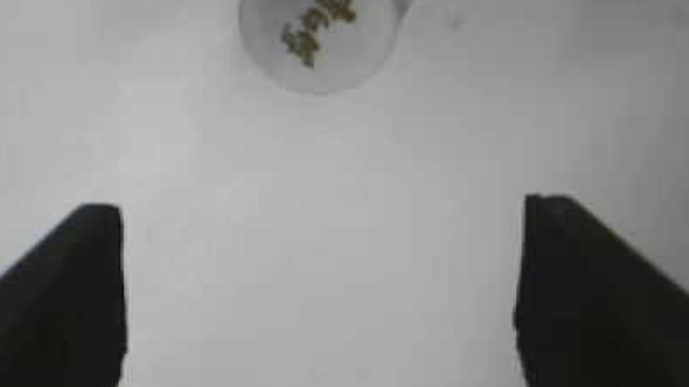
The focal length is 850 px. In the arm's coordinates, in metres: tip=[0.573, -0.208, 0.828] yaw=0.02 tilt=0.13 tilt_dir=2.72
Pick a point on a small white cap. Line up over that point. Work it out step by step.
Small white cap: at (318, 7)
Spot straight below the gripper: (346, 133)
Gap right in the image ≈ -0.003 m
Gap up in the image ≈ 0.029 m
Image right, in the arm's axes = (cos(yaw), sin(yaw)) = (cos(0.02), sin(0.02)) = (1.000, 0.020)
Image up, in the arm's axes = (-sin(yaw), cos(yaw)) = (-0.020, 1.000)
Move = gap right × image right + gap up × image up = -0.003 × (1.000, 0.020) + 0.029 × (-0.020, 1.000) = (-0.004, 0.029) m
Goal = tip + move = (0.573, -0.208) + (-0.004, 0.029) = (0.569, -0.179) m
Length of the move = √((-0.004)² + 0.029²) = 0.029 m
Lined up before the move (within 0.02 m)? 0.029 ≥ 0.02, so no
